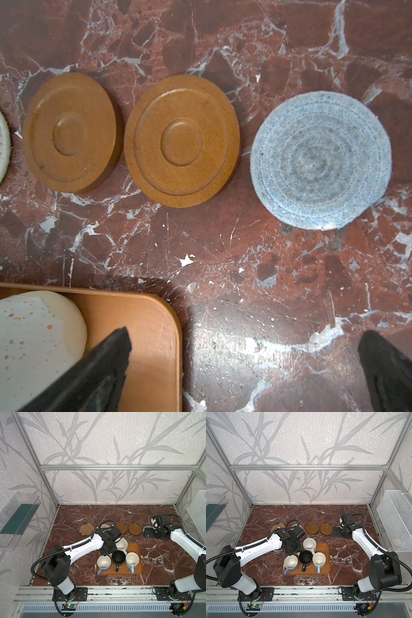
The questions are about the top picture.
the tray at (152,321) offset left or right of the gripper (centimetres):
8.0 to the left
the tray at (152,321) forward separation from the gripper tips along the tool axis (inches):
3.5
